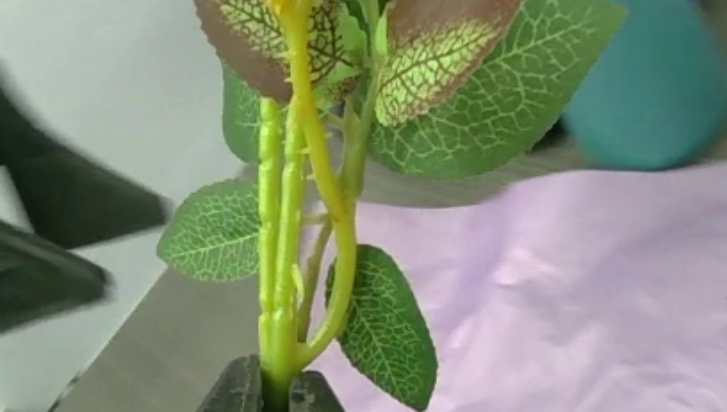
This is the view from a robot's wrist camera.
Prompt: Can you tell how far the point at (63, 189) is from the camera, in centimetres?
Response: 36.6 cm

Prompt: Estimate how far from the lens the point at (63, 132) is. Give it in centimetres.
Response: 79.0 cm

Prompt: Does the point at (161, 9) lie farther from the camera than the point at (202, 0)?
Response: yes

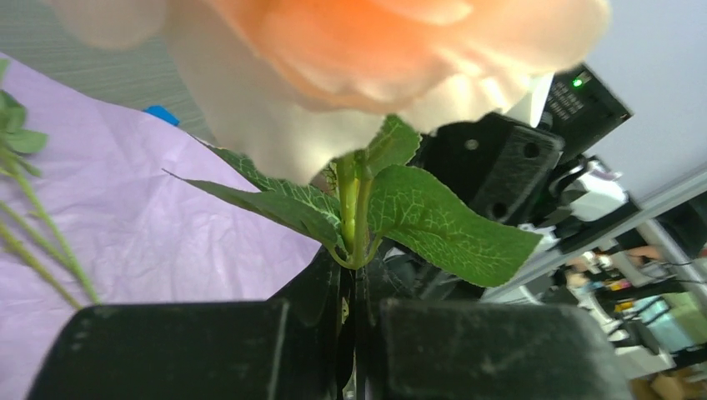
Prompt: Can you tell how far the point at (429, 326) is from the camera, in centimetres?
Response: 3.3 cm

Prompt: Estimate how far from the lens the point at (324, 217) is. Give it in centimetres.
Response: 10.4 cm

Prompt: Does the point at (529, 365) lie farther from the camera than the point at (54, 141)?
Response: no

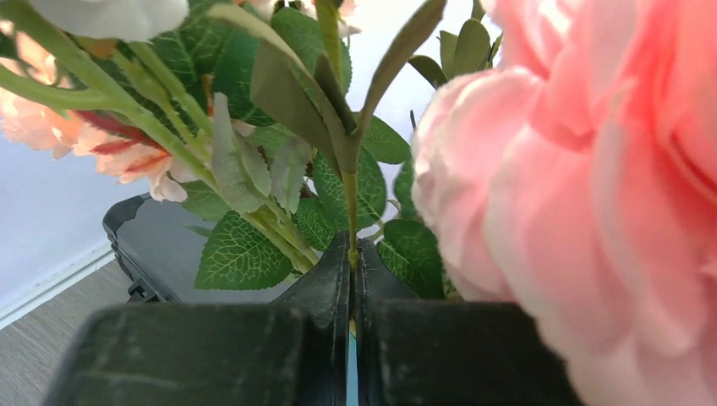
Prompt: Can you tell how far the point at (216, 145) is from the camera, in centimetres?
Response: 10.4 cm

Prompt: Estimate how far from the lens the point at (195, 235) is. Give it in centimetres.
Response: 43.0 cm

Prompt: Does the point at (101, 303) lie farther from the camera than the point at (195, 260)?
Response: yes

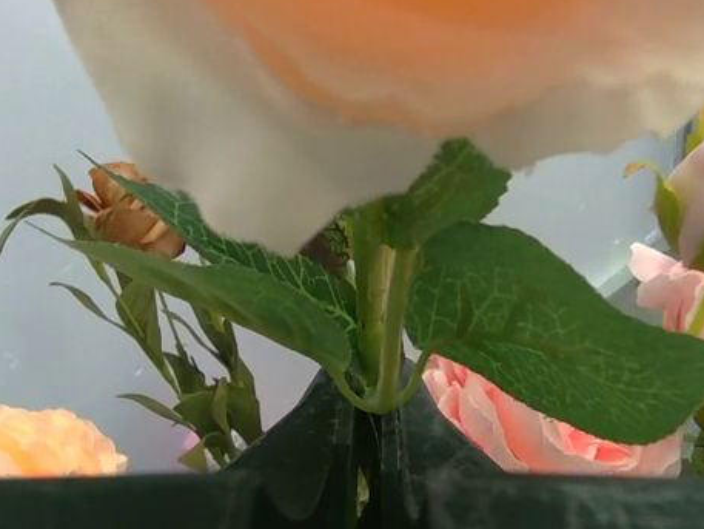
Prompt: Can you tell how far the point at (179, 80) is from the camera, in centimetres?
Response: 6.4 cm

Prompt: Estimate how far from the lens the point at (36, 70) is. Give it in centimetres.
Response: 40.3 cm

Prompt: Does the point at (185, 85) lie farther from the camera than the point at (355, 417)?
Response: no

